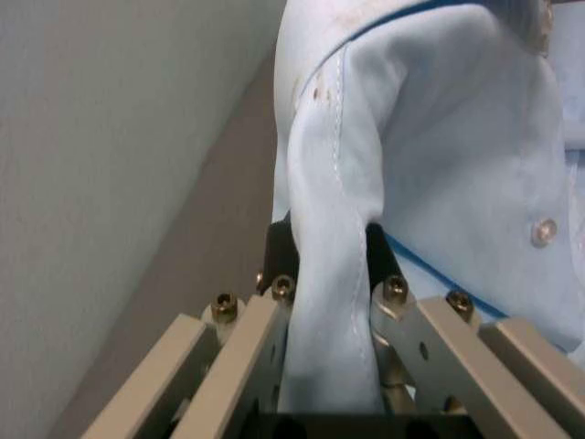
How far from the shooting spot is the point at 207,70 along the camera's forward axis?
0.59 m

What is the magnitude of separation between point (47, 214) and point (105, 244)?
0.08m

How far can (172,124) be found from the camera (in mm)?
529

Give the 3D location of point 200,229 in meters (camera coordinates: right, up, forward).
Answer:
(-0.157, -0.010, 0.523)

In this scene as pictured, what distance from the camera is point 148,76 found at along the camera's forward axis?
48.3cm

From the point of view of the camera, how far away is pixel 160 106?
50.5cm

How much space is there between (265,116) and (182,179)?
0.20 metres

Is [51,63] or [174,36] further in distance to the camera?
[174,36]

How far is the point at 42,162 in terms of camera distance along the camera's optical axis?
0.37 metres

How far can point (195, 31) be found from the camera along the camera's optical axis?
0.55 meters

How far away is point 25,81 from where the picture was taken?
1.144 ft

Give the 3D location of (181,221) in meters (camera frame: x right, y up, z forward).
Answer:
(-0.198, 0.000, 0.543)

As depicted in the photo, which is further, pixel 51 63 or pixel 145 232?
pixel 145 232

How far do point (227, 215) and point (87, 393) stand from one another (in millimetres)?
287

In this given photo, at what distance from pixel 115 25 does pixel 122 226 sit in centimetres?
22.5

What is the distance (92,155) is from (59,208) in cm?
6.9

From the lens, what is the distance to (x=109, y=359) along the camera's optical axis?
1.479 ft

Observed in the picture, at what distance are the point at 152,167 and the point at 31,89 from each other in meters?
0.17

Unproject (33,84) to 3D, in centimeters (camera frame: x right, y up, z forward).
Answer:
(-30.9, 12.4, 35.5)

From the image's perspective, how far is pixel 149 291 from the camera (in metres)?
0.49
